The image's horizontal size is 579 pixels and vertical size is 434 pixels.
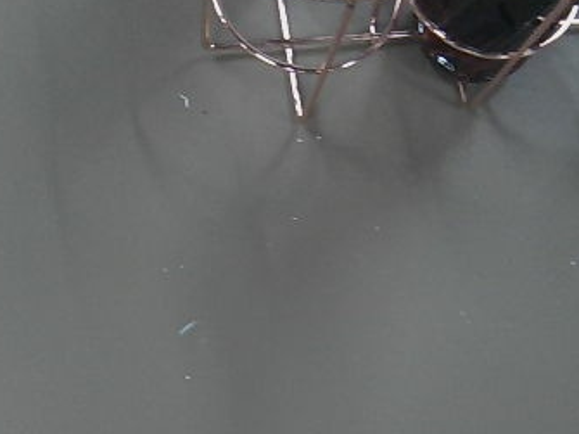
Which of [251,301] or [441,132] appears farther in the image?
[441,132]

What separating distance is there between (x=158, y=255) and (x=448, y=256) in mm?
140

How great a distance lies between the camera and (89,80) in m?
0.397

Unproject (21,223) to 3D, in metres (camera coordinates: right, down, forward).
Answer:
(-0.125, 0.003, 0.372)

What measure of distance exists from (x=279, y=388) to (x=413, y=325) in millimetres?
71

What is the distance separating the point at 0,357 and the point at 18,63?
0.472 feet

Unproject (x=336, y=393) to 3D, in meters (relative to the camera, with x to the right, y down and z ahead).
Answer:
(0.022, 0.081, 0.367)

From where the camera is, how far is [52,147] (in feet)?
1.261

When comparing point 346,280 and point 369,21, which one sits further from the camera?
point 369,21

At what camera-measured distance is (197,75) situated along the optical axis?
0.405 m

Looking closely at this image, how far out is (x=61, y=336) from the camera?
35.9cm

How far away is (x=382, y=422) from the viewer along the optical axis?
1.201ft

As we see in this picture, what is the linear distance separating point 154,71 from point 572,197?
217 millimetres

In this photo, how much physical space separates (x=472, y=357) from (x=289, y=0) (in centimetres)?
20.1

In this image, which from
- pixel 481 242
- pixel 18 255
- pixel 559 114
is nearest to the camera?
pixel 18 255

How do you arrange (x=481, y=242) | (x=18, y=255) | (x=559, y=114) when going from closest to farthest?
(x=18, y=255), (x=481, y=242), (x=559, y=114)

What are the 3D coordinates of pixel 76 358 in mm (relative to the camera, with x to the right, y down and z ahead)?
(-96, 64, 357)

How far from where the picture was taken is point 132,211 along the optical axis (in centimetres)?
38.0

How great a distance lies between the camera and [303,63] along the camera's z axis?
414 mm

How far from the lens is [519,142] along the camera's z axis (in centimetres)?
41.6

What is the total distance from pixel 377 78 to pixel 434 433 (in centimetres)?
17.8

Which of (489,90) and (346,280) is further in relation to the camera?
(489,90)

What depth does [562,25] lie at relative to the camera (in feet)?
1.213
